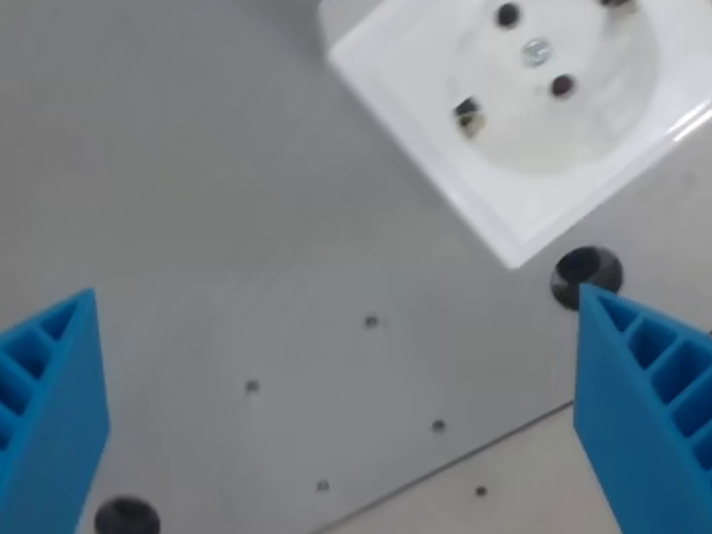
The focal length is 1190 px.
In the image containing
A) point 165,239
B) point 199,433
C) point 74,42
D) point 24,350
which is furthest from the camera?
point 199,433

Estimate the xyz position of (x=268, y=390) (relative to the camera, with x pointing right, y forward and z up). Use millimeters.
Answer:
(-23, 313, -32)

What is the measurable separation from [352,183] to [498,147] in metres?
0.059

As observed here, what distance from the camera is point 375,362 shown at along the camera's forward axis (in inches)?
12.27

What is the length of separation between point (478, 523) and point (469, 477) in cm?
1.6

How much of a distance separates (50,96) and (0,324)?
62 millimetres

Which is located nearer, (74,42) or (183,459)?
(74,42)

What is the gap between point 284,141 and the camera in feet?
0.939

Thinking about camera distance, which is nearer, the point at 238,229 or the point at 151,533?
the point at 238,229

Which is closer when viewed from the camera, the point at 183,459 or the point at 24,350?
the point at 24,350

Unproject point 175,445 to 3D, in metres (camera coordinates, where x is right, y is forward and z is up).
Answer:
(-0.048, 0.319, -0.048)

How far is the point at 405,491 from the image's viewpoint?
0.328m

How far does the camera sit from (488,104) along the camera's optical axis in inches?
9.59

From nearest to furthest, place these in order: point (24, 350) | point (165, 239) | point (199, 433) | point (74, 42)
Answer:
point (24, 350)
point (74, 42)
point (165, 239)
point (199, 433)

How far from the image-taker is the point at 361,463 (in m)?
0.324

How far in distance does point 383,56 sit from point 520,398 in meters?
0.122

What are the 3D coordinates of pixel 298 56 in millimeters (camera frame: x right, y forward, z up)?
(-13, 278, 48)

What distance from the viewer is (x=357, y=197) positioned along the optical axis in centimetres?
29.3

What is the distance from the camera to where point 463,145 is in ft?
0.771

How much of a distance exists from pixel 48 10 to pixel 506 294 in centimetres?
13.0

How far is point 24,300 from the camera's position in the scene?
300mm

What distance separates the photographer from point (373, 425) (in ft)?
1.047

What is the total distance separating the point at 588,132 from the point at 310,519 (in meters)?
0.144
